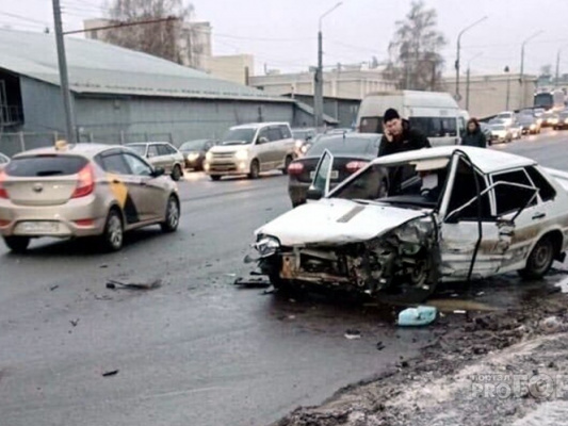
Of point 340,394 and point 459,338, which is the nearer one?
point 340,394

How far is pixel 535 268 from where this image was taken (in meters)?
7.87

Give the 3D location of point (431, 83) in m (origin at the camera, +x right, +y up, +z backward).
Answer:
(16.80, 14.80, -77.09)

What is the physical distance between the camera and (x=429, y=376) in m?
4.81

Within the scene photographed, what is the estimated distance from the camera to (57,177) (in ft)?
32.3

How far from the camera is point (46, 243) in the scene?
436 inches

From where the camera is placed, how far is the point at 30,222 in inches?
388

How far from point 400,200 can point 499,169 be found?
3.98 ft

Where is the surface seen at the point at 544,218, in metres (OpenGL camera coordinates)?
(2.97, -0.07, -7.73)

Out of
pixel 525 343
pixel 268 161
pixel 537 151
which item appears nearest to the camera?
pixel 525 343

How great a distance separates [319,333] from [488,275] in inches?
91.4

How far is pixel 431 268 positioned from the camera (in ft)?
22.1

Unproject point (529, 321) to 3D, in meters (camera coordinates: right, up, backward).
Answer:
(2.22, -0.98, -6.12)

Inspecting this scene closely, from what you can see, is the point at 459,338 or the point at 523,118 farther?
the point at 523,118

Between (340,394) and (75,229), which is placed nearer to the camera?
(340,394)

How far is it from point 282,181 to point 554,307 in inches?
670

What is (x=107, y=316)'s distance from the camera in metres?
6.59

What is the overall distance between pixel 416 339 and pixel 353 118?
61380mm

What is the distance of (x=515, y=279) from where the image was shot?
7954 mm

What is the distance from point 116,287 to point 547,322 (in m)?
4.67

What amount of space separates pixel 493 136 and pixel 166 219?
4155cm

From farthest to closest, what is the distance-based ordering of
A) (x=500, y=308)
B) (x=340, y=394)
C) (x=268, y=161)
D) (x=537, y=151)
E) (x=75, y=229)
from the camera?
(x=537, y=151) > (x=268, y=161) > (x=75, y=229) > (x=500, y=308) > (x=340, y=394)

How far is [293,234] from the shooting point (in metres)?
6.74
